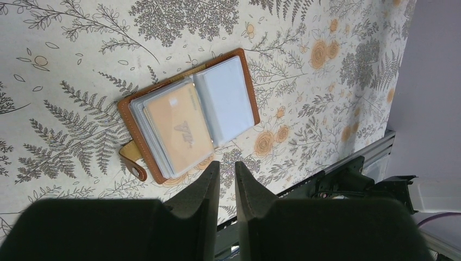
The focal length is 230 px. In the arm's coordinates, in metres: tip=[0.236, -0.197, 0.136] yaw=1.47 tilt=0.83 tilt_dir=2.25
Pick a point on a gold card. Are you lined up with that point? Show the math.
Gold card: pixel (173, 112)
Going straight down, the gripper lands at: (161, 123)
Error right in the picture ≈ 0.014 m
Error up in the picture ≈ 0.008 m
Picture right, in the arm's axes = (cos(yaw), sin(yaw)) = (cos(1.47), sin(1.47)) = (0.101, 0.995)
Picture up, in the arm's axes = (-sin(yaw), cos(yaw)) = (-0.995, 0.101)
Move = error right · picture right + error up · picture up = 0.014 · (0.101, 0.995) + 0.008 · (-0.995, 0.101) = (-0.007, 0.015) m
Goal = tip + move = (0.236, -0.197) + (-0.007, 0.015) = (0.229, -0.182) m
Length of the move = √((-0.007)² + 0.015²) = 0.017 m
Lined up (within 0.02 m)? 0.017 < 0.02, so yes
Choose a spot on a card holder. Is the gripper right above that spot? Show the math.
Card holder: pixel (228, 122)
Going straight down, the gripper lands at: (161, 123)
Error right in the picture ≈ 0.085 m
Error up in the picture ≈ -0.015 m
Picture right, in the arm's axes = (cos(yaw), sin(yaw)) = (cos(1.47), sin(1.47)) = (0.101, 0.995)
Picture up, in the arm's axes = (-sin(yaw), cos(yaw)) = (-0.995, 0.101)
Move = error right · picture right + error up · picture up = 0.085 · (0.101, 0.995) + (-0.015) · (-0.995, 0.101) = (0.024, 0.083) m
Goal = tip + move = (0.236, -0.197) + (0.024, 0.083) = (0.260, -0.114) m
Length of the move = √(0.024² + 0.083²) = 0.086 m
Lined up (within 0.02 m)? 0.086 ≥ 0.02, so no
